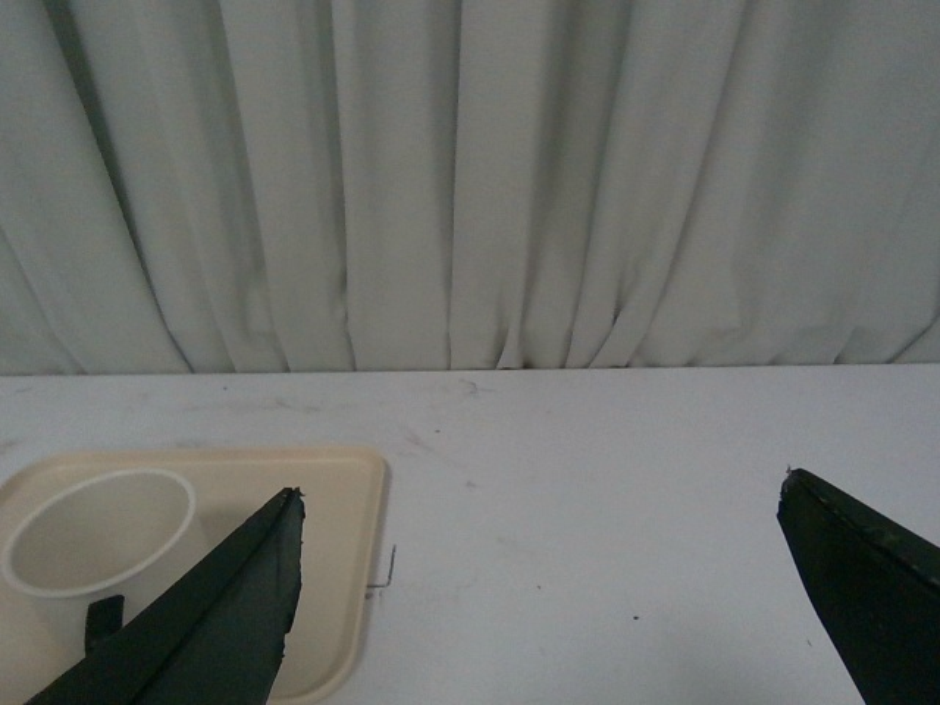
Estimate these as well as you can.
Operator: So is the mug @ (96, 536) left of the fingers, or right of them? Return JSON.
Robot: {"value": "left"}
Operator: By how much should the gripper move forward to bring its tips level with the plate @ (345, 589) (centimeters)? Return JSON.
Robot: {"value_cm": 18.4}
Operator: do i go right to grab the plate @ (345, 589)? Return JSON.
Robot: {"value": false}
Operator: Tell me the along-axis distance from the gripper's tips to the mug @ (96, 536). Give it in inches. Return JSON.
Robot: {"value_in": 7.3}
